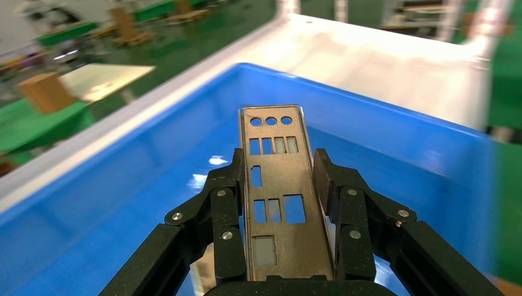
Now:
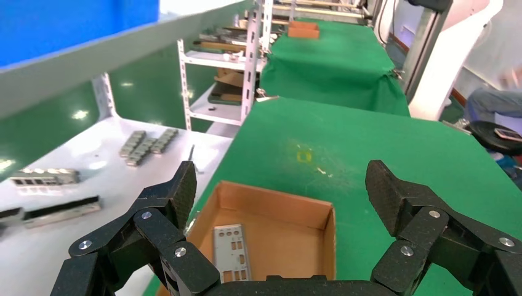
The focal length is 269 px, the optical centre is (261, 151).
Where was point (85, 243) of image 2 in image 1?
on the gripper
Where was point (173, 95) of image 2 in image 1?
hidden
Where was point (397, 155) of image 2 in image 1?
out of view
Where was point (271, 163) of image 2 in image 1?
hidden
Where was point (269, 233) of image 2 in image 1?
out of view
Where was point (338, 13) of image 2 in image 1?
out of view
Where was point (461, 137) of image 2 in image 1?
out of view
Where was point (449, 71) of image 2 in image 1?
out of view
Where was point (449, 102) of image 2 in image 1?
out of view
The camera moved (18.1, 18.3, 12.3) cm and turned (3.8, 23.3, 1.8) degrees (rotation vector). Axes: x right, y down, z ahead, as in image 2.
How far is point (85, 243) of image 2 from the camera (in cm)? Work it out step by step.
Match in image 1: it moves with the camera, so can't triangulate
Estimated depth ~ 9.4 cm
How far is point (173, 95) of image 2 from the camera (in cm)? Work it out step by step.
Match in image 1: hidden, so can't triangulate
Estimated depth ~ 248.4 cm
